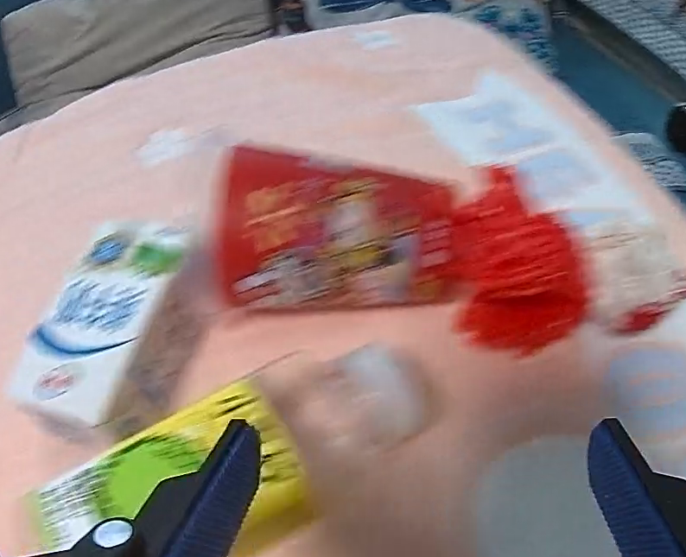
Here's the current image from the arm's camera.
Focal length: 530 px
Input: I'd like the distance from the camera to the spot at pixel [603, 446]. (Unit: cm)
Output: 9.7
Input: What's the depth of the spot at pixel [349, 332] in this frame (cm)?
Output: 25.3
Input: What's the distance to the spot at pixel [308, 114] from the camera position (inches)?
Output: 15.0
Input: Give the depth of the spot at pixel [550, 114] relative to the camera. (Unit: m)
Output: 0.356
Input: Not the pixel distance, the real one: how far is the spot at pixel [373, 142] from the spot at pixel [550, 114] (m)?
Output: 0.134
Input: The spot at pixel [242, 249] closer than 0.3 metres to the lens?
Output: yes
